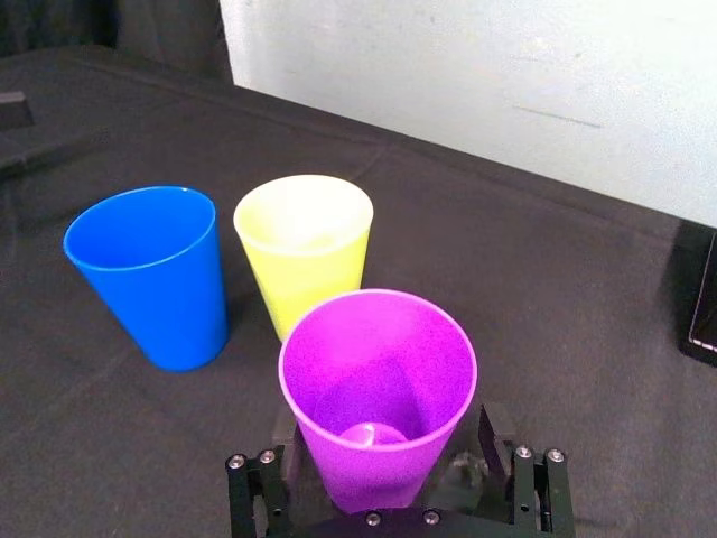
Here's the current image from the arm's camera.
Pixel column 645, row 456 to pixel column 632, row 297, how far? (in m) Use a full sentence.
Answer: The real-world distance between pixel column 645, row 456 and pixel column 632, row 297 is approximately 0.112 m.
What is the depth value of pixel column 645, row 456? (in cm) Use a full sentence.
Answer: The range from the camera to pixel column 645, row 456 is 20.4 cm.
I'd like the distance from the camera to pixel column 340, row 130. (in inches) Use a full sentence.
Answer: The distance from the camera to pixel column 340, row 130 is 17.9 in.
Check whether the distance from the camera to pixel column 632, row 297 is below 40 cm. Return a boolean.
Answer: True
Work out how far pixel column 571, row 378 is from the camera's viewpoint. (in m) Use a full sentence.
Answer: The depth of pixel column 571, row 378 is 0.235 m.
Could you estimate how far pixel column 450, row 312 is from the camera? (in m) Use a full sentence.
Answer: The camera is separated from pixel column 450, row 312 by 0.270 m.
